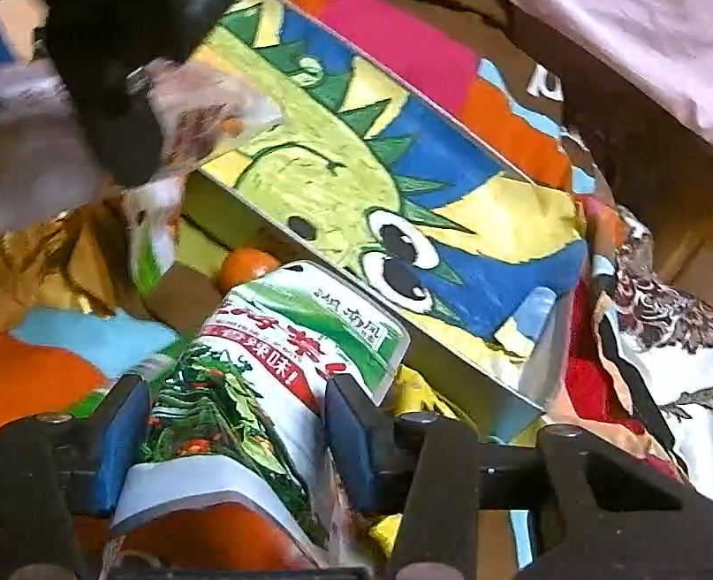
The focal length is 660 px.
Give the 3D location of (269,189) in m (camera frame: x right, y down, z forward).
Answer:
(-0.051, -0.059, 0.382)

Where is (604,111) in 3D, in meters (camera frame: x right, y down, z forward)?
(0.352, -0.235, 0.849)

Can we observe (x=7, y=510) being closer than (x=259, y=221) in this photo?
Yes

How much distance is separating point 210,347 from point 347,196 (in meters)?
0.287

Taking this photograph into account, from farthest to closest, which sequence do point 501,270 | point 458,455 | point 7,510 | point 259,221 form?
point 501,270 > point 259,221 > point 458,455 > point 7,510

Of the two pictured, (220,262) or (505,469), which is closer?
(505,469)

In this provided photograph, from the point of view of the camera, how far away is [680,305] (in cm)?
49.5

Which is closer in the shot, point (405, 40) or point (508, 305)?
point (508, 305)

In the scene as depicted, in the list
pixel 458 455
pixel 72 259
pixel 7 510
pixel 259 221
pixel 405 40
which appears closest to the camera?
pixel 7 510

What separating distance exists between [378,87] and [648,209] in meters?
0.463

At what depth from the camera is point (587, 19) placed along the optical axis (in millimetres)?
616

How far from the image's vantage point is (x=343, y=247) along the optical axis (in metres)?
0.381

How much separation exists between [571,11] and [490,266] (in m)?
0.341

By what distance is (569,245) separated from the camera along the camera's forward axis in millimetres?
475

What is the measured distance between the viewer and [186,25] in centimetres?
8.4

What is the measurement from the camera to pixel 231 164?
0.380 meters

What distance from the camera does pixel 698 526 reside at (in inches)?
2.62

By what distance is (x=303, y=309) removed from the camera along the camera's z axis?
17.0 centimetres

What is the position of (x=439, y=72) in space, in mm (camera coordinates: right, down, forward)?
(76, -184, 545)

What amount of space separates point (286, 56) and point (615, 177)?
0.532 metres

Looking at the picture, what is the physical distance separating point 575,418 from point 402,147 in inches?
9.58

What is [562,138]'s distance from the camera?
2.074 ft

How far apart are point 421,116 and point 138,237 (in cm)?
31.4
